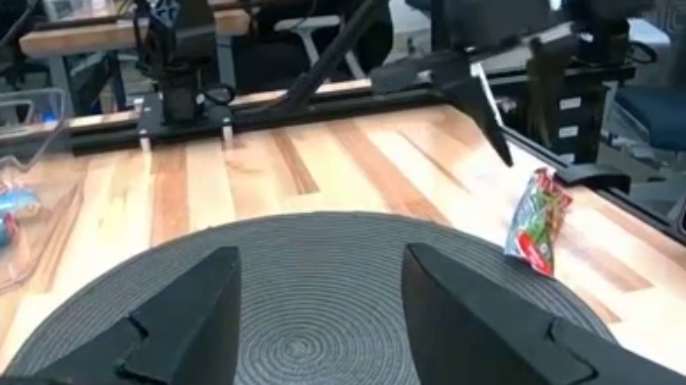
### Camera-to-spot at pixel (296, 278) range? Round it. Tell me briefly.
About 42 centimetres from the camera.

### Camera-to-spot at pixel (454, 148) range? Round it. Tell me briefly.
About 66 centimetres from the camera.

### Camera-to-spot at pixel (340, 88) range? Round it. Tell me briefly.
About 84 centimetres from the camera.

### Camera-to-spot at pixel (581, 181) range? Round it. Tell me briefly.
About 55 centimetres from the camera.

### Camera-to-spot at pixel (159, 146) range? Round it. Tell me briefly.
About 70 centimetres from the camera.

